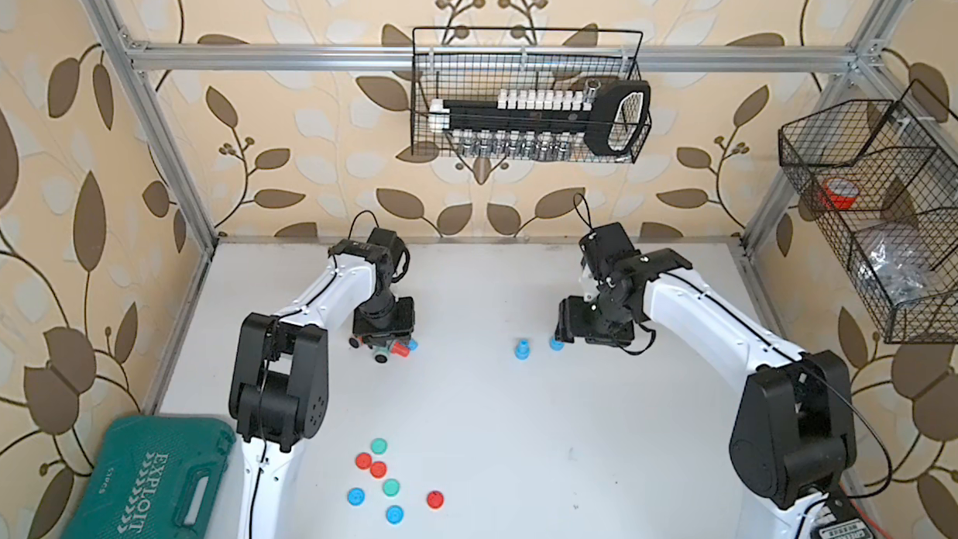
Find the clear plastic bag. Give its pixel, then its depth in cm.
(904, 281), 72.3 cm
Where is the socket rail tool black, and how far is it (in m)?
(608, 119), 0.851 m
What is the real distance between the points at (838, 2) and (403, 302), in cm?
82.2
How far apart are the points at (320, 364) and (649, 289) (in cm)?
38.4
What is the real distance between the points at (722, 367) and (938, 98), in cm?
54.6
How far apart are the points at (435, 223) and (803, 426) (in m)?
0.83
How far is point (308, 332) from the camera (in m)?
0.62
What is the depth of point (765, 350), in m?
0.55
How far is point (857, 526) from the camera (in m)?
0.84
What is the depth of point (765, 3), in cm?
87.3
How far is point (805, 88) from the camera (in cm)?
98.8
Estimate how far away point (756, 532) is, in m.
0.59
